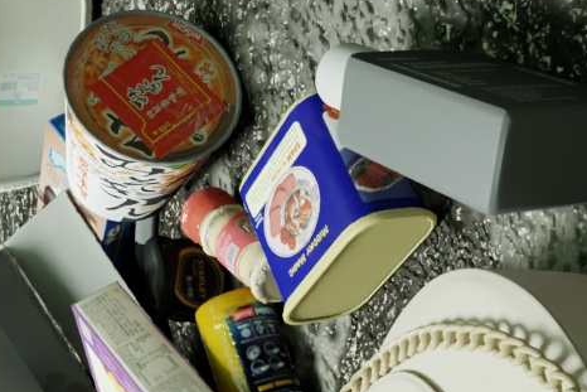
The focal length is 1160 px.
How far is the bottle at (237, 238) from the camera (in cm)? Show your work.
Edge pixels: (181, 210), (281, 299)
Actual size ≈ 9.0 cm
Apparent size = sqrt((281 - 181)^2 + (299 - 210)^2) = 134 px
Depth = focal length * actual size / apparent size = 1160 * 9.0 / 134 = 77.9 cm
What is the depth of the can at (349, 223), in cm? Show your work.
Edge pixels: (411, 181), (284, 322)
Actual size ≈ 11.0 cm
Apparent size = sqrt((411 - 284)^2 + (322 - 181)^2) = 190 px
Depth = focal length * actual size / apparent size = 1160 * 11.0 / 190 = 67.2 cm
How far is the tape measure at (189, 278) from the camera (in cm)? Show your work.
Edge pixels: (143, 277), (231, 277)
Actual size ≈ 6.3 cm
Apparent size = 231 - 143 = 88 px
Depth = focal length * actual size / apparent size = 1160 * 6.3 / 88 = 83.0 cm
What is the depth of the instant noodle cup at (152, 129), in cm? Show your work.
Edge pixels: (136, 11), (136, 221)
Actual size ≈ 15.1 cm
Apparent size = 221 - 11 = 210 px
Depth = focal length * actual size / apparent size = 1160 * 15.1 / 210 = 83.4 cm
